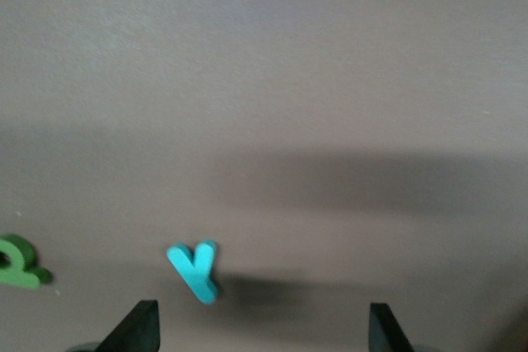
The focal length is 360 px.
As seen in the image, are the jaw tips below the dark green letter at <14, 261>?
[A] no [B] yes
[B] yes

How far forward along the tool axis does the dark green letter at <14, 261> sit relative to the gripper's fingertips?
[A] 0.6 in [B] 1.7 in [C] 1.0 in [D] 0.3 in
[C] 1.0 in

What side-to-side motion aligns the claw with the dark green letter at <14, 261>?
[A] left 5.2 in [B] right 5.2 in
[A] left 5.2 in

